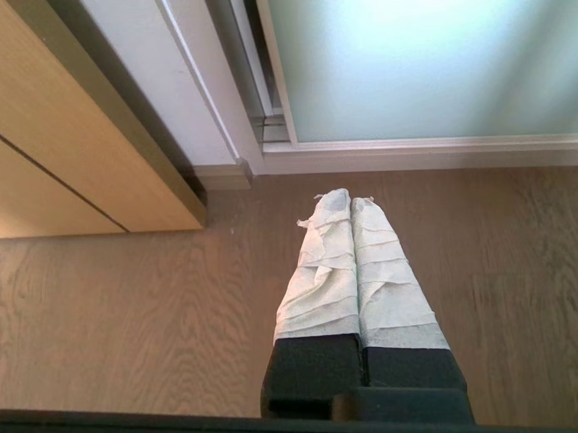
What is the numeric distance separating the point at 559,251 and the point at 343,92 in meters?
0.472

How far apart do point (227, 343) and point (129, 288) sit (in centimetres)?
22.2

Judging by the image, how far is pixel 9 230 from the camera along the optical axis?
76.1 centimetres

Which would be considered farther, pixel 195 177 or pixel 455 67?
pixel 195 177

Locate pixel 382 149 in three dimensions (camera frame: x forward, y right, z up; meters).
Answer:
(0.726, 0.177, 0.126)

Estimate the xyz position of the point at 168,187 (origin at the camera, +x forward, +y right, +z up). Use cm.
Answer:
(60.3, -18.1, 4.3)

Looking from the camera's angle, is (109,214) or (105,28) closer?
(105,28)

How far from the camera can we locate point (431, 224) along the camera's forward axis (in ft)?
2.345

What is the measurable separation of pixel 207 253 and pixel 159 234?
110 mm

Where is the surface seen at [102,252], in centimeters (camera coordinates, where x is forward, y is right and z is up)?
(78.9, -36.8, -7.1)

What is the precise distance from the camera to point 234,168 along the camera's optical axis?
74.5 cm

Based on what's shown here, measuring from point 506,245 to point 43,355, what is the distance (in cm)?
85.8

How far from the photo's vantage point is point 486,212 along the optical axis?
0.710m

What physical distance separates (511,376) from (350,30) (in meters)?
0.573

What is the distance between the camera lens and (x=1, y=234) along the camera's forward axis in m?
0.780

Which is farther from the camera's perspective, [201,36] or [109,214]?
[109,214]

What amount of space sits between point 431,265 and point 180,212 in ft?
1.473

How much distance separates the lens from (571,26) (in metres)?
0.480

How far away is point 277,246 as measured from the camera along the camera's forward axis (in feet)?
2.425

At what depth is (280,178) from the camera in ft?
2.626

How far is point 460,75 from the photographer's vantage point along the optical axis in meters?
0.566
